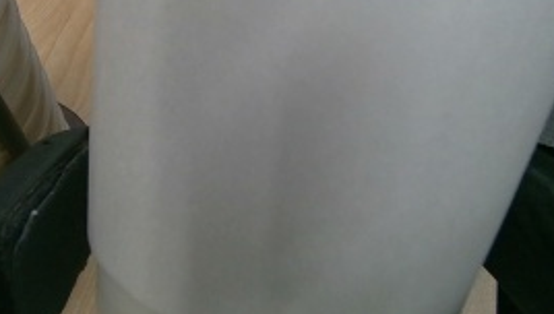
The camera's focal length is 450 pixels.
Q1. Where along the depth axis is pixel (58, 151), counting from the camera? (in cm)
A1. Estimated at 8cm.

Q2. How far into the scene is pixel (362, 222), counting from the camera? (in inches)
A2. 2in.

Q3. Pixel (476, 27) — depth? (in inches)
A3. About 2in.

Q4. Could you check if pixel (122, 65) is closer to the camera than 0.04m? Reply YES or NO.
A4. NO.

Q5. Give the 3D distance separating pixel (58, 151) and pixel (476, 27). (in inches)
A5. Roughly 3in in a straight line.

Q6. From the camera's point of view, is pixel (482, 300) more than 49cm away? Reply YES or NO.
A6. NO.

